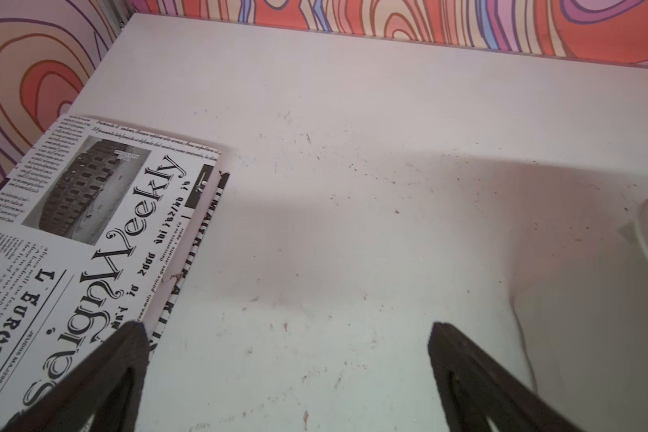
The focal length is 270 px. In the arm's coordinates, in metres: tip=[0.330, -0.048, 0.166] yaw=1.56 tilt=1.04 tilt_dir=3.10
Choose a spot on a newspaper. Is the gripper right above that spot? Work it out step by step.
Newspaper: pixel (81, 241)
Where the gripper would land: (292, 357)
Offset right in the image ≈ -0.176 m
Offset up in the image ≈ 0.075 m
Image right, in the arm's axes = (cos(yaw), sin(yaw)) = (cos(1.56), sin(1.56)) = (0.011, 1.000)
Image up, in the arm's axes = (-sin(yaw), cos(yaw)) = (-1.000, 0.011)
Move = offset right · image right + offset up · image up = -0.176 · (0.011, 1.000) + 0.075 · (-1.000, 0.011) = (-0.077, -0.175) m
Goal = tip + move = (0.330, -0.048) + (-0.077, -0.175) = (0.253, -0.223) m
Distance to move = √((-0.077)² + (-0.175)²) = 0.191 m
Lined up (within 0.02 m)? 0.191 ≥ 0.02, so no
